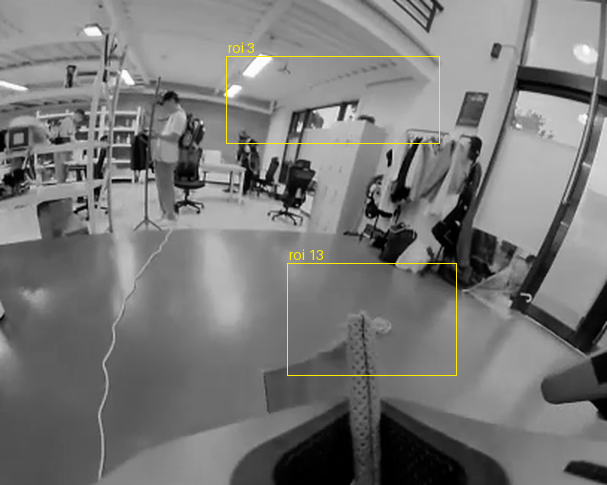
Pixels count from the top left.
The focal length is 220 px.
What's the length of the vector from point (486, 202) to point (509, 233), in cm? 47
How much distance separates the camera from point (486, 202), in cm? 215
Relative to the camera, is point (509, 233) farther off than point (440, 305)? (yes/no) Yes
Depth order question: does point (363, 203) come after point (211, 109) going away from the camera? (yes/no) No
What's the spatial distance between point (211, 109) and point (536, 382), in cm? 787
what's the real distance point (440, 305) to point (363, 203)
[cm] 225
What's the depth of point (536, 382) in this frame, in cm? 71
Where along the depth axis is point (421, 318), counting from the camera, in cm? 129
